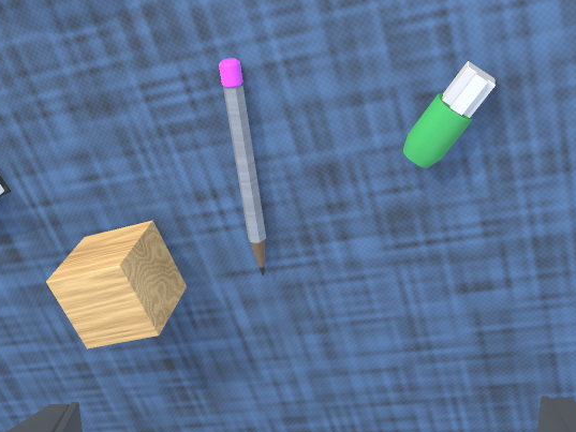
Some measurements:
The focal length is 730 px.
Input: Which has the larger depth value, the surface at <256, 163> or the plug at <447, 116>? Answer in a sentence.
Output: Depth comparison of the surface at <256, 163> and the plug at <447, 116>: the farther is the surface at <256, 163>.
Input: Which has the larger depth value, the surface at <268, 428> or the pencil at <244, 155>? Answer in a sentence.
Output: Depth comparison of the surface at <268, 428> and the pencil at <244, 155>: the farther is the surface at <268, 428>.
Input: Which has the larger depth value, the surface at <19, 136> or the surface at <370, 16>? Answer in a sentence.
Output: Depth comparison of the surface at <19, 136> and the surface at <370, 16>: the farther is the surface at <19, 136>.
Input: Which has the larger depth value, the surface at <537, 242> or the surface at <414, 415>? Answer in a sentence.
Output: Depth comparison of the surface at <537, 242> and the surface at <414, 415>: the farther is the surface at <414, 415>.
